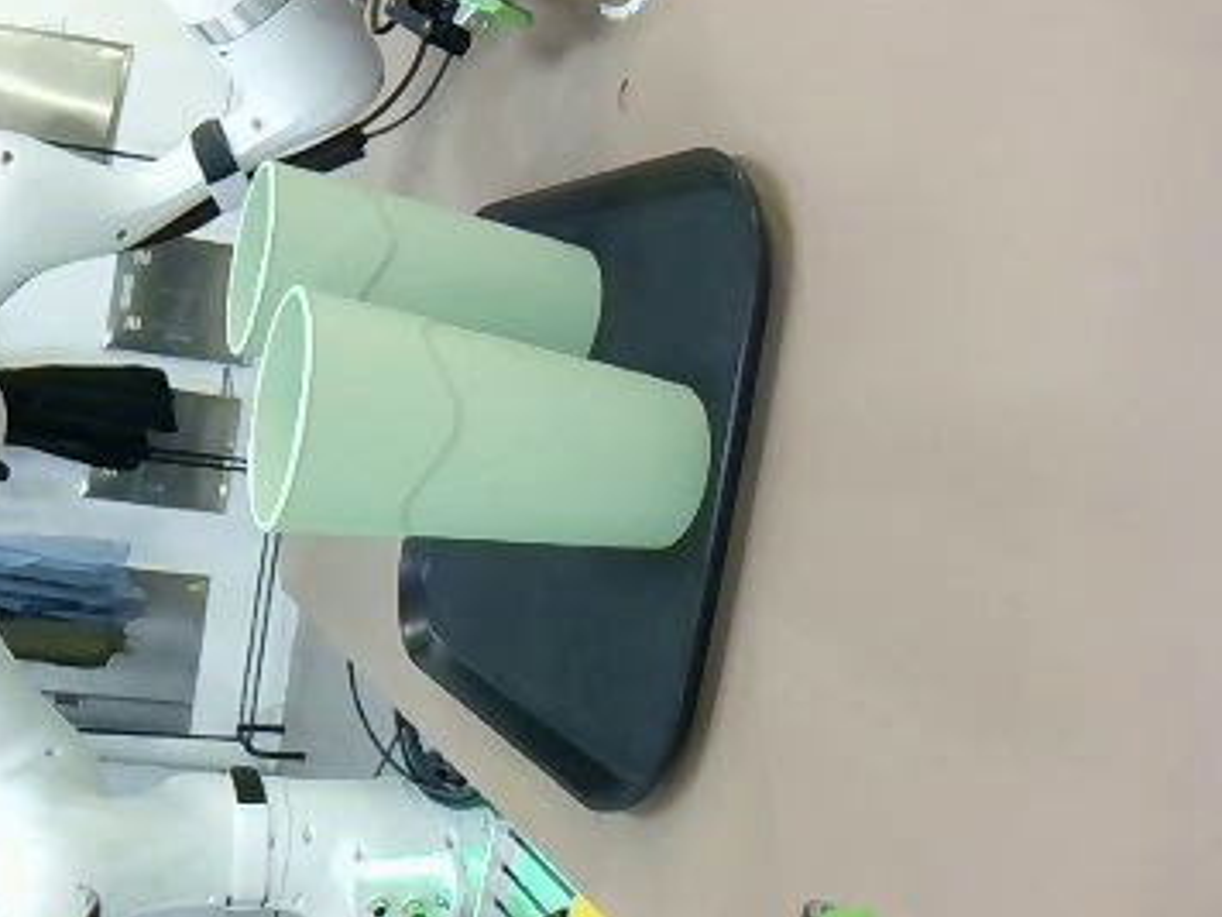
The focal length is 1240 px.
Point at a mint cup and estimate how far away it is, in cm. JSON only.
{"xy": [344, 238], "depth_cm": 49.3}
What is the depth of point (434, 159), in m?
0.818
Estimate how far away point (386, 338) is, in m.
0.402
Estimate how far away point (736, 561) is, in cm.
43.6
